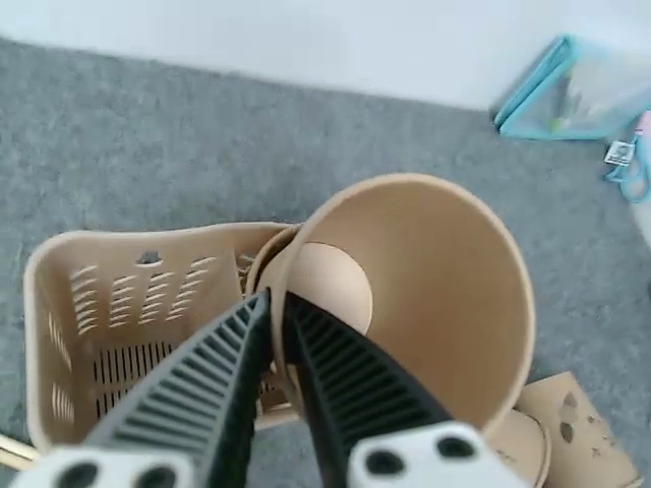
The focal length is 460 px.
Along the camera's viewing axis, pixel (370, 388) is 3.7 inches out.
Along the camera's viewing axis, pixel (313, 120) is 17.2 inches out.
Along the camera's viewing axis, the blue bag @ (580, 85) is 20.7 inches out.
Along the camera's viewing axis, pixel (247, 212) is 14.6 inches out.
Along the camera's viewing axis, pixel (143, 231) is 13.1 inches out.
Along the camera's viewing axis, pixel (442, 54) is 18.1 inches out.
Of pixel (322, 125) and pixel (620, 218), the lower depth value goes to pixel (322, 125).
